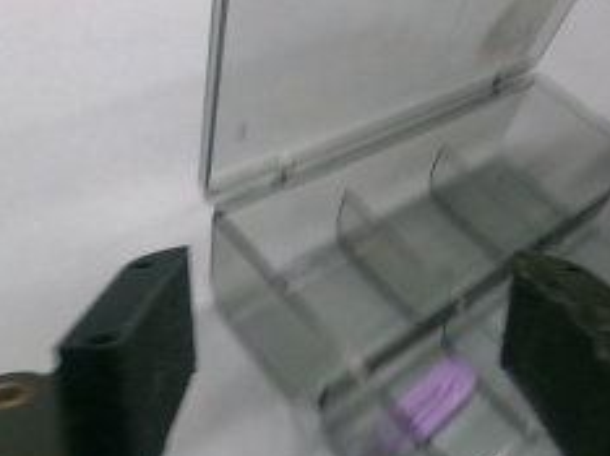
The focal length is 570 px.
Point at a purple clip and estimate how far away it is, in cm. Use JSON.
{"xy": [439, 394], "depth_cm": 19.9}
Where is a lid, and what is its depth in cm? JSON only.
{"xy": [340, 66], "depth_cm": 17.9}
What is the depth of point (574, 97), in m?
0.347
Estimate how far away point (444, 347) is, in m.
0.213
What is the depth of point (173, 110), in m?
0.267
